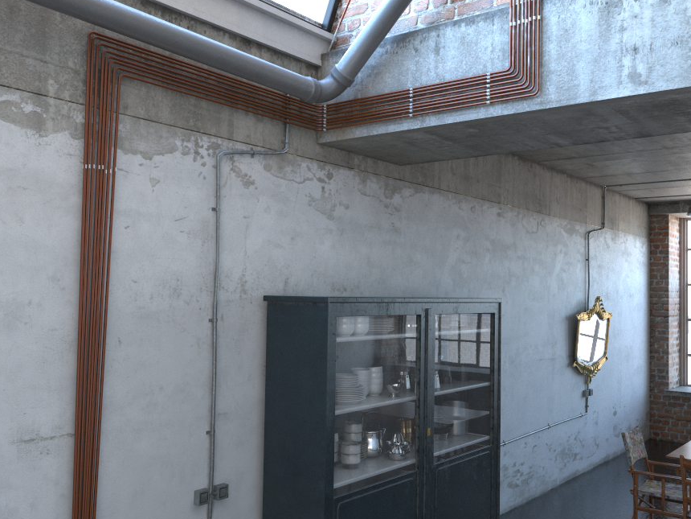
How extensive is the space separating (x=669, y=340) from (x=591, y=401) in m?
2.82

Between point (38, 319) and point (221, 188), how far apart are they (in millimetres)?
1426

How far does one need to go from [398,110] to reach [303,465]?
241 cm

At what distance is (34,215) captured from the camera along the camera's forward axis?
3.65 m

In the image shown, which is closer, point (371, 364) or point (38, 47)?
point (38, 47)

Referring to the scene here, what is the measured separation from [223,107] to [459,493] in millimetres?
3496

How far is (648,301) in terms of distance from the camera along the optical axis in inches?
459

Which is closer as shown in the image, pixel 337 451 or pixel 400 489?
pixel 337 451

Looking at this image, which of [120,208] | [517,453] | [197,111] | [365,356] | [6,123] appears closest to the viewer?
[6,123]

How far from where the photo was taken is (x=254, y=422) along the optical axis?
15.7 ft

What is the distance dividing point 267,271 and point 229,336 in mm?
545

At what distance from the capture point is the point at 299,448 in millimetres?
4557

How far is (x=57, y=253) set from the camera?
3.73m

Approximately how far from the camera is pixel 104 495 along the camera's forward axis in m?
3.91

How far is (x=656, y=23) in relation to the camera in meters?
3.78

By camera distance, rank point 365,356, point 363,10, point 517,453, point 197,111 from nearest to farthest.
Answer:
point 197,111, point 365,356, point 363,10, point 517,453

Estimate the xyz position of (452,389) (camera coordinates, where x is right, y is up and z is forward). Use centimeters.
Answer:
(86, -104, 568)

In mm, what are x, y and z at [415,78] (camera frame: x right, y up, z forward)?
(466, 1210, 4768)

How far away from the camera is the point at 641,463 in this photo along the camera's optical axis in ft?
32.4

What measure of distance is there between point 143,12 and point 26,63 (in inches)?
26.2

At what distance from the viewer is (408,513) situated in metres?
5.14

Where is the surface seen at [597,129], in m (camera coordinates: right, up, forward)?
(1.66, 0.85, 4.67)

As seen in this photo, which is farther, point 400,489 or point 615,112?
point 400,489
